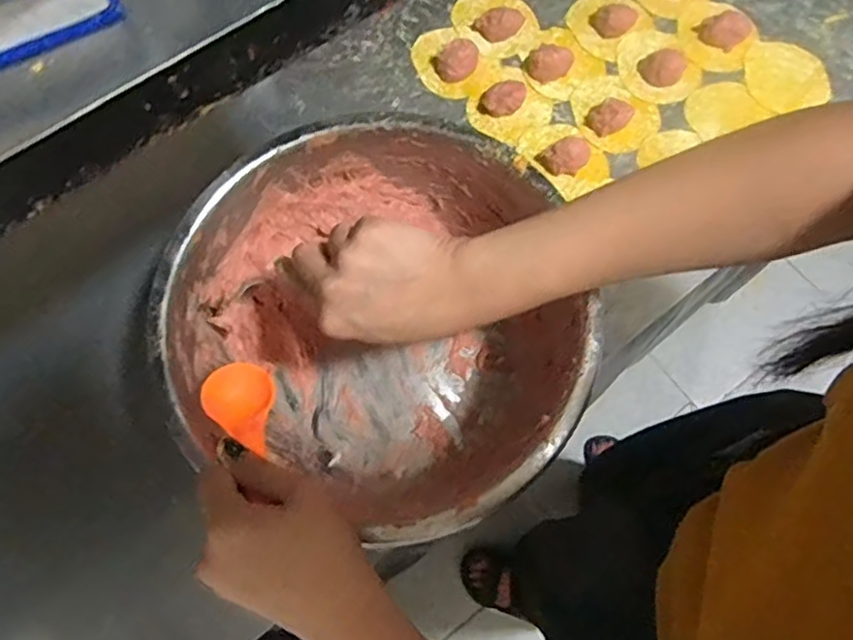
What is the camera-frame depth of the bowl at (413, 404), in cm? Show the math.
Edge pixels: (155, 333), (599, 333)
Physical span parallel to the image plane ≈ 32.3 cm
Span in pixels = 599 - 155 = 444 px
Focal length ≈ 640 px
Distance = focal length * physical span / span in pixels = 640 * 32.3 / 444 = 46.6 cm
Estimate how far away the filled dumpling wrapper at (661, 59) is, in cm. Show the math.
Edge pixels: (617, 69), (700, 70)
Physical span parallel to the image plane ≈ 8.1 cm
Span in pixels = sqrt((700 - 617)^2 + (70 - 69)^2) = 83 px
Distance = focal length * physical span / span in pixels = 640 * 8.1 / 83 = 62.5 cm
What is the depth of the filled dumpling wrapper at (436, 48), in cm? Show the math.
Edge pixels: (410, 47), (480, 88)
Physical span parallel to the image plane ≈ 7.8 cm
Span in pixels = sqrt((480 - 410)^2 + (88 - 47)^2) = 81 px
Distance = focal length * physical span / span in pixels = 640 * 7.8 / 81 = 61.6 cm
